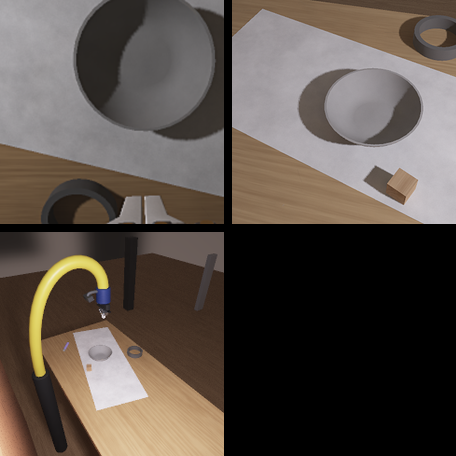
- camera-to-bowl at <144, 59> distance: 364mm
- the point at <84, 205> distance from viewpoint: 425mm
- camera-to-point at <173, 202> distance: 412mm
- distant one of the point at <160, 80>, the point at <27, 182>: the point at <27, 182>
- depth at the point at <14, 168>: 421mm
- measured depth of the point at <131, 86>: 373mm
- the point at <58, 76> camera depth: 383mm
